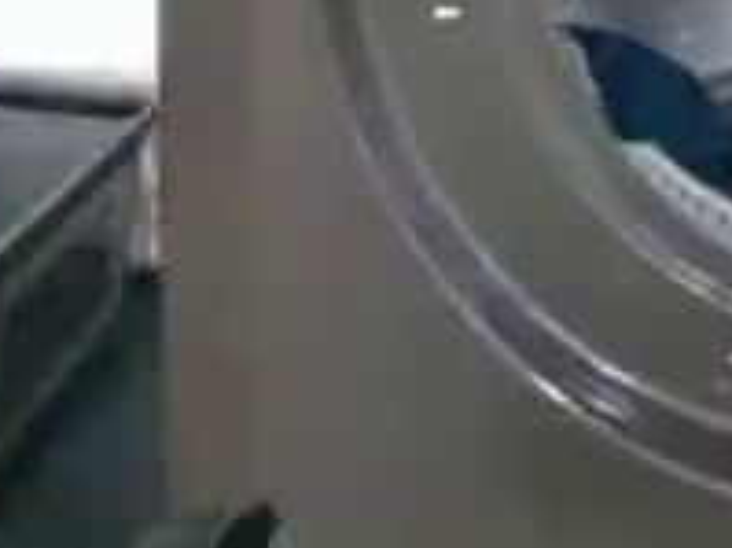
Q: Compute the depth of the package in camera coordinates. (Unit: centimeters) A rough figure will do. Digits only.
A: Not visible
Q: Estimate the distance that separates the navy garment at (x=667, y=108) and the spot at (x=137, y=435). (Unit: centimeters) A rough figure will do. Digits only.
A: 4
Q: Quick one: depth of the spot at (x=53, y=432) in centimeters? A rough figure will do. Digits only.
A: 9
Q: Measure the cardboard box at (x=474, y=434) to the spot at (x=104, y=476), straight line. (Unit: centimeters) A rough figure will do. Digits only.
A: Not in view
